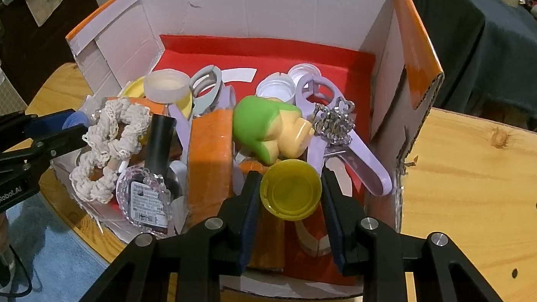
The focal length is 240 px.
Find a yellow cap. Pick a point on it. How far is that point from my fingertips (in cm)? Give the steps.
Where the fingertips would meet: at (291, 183), depth: about 12.9 cm
Yellow cap: at (292, 193), depth: about 10.7 cm
Ahead = object depth - fingertip depth = 10.7 - 12.9 = -2.2 cm
Right of the fingertips: about 0.0 cm
Down from the fingertips: about -0.1 cm
Total distance = sqrt(ahead^2 + right^2 + down^2) = sqrt((-2.2)^2 + 0.0^2 + (-0.1)^2) = 2.2 cm
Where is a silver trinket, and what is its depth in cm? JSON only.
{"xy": [335, 121], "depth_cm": 13.6}
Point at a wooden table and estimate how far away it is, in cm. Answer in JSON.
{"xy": [481, 180], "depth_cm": 16.1}
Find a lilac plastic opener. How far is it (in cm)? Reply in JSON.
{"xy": [366, 168], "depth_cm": 12.9}
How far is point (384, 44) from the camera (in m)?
0.202
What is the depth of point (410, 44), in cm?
11.3
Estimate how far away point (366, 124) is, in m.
0.200
